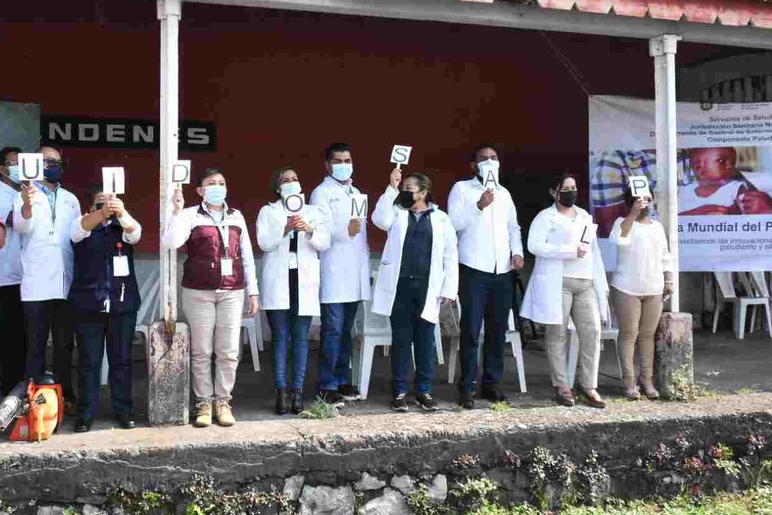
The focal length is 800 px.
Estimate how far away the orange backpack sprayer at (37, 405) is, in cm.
430.5
